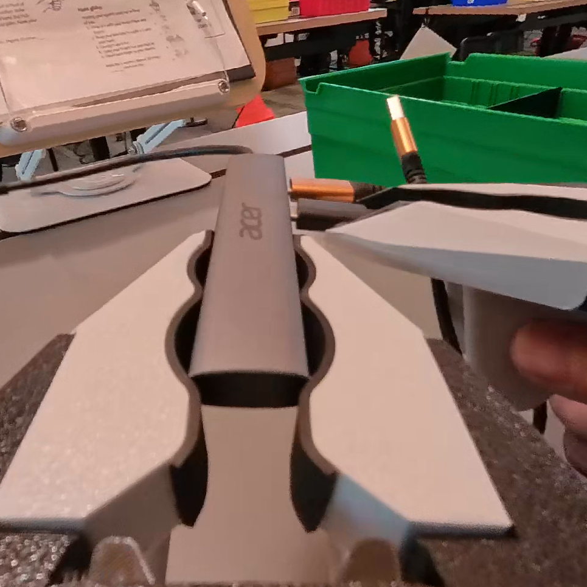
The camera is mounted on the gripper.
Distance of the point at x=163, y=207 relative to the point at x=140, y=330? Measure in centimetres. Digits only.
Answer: 41.5
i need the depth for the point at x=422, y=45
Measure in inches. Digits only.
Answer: 131.8
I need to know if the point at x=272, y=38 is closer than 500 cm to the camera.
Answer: Yes
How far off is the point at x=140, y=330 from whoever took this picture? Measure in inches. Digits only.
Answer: 3.7
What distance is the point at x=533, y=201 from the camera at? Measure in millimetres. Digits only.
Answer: 154
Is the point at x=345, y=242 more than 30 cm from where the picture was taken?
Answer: No
